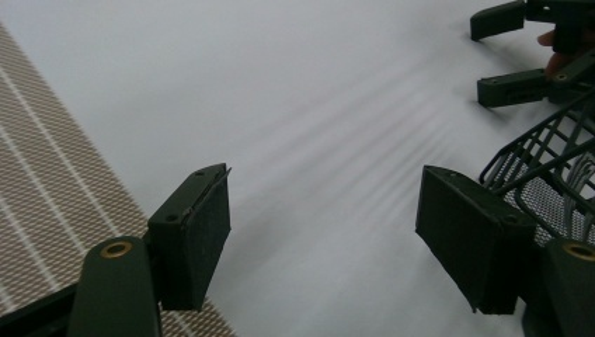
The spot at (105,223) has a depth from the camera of 124 millimetres.
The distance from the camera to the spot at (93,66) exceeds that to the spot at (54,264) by 45 millimetres.
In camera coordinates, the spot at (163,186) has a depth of 139 millimetres.
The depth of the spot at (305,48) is 210 millimetres.
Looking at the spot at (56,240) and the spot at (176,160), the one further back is the spot at (176,160).
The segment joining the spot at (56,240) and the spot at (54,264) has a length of 9 millimetres.
